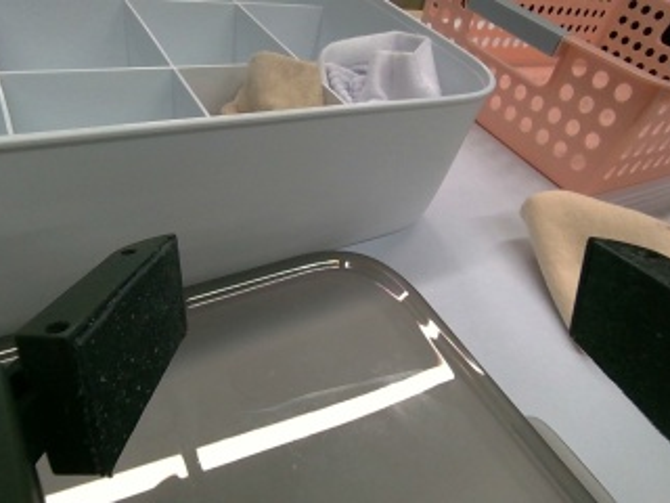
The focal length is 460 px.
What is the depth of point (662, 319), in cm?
7.4
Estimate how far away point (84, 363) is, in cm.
6.2
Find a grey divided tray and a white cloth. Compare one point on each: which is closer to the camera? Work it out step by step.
Grey divided tray: pixel (65, 151), depth ≈ 10.8 cm
White cloth: pixel (377, 68), depth ≈ 21.2 cm
Compare the depths: 10.8 < 21.2
Closer to the camera: grey divided tray
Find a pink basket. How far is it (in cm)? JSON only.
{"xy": [618, 112], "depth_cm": 25.6}
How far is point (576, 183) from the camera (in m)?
0.289
